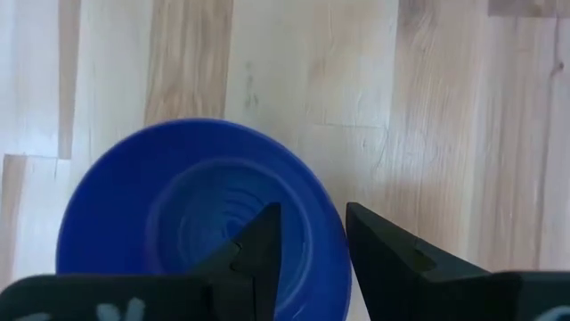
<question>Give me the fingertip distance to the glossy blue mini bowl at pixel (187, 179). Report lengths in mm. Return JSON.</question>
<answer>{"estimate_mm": 80}</answer>
